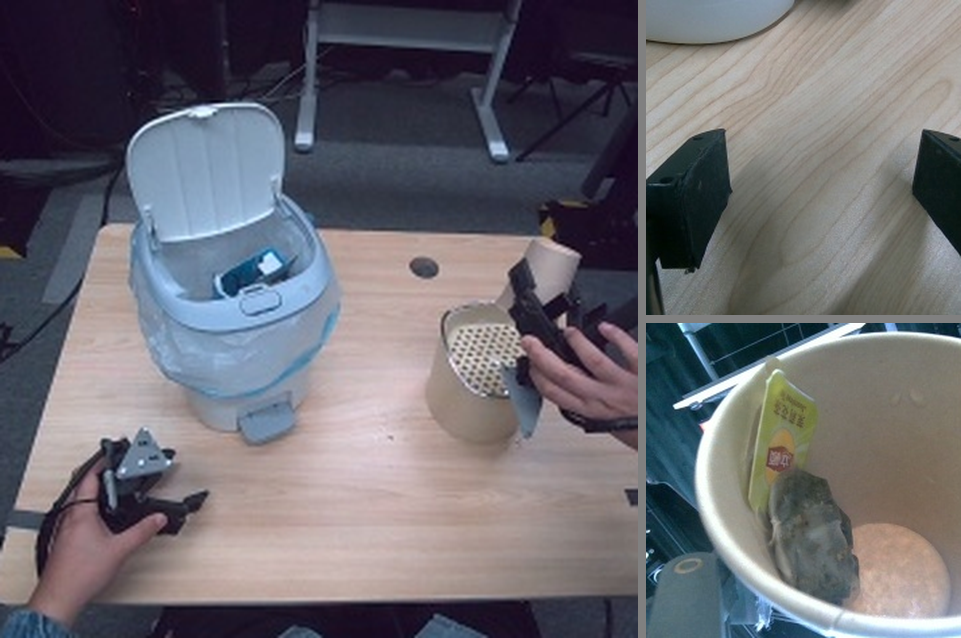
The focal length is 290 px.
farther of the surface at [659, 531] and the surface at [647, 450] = The surface at [647, 450]
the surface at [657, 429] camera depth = 1.87 metres
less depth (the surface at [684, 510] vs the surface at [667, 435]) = The surface at [684, 510]
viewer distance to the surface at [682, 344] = 1.85 metres
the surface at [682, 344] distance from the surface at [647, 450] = 0.66 metres
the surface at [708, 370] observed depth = 1.85 metres
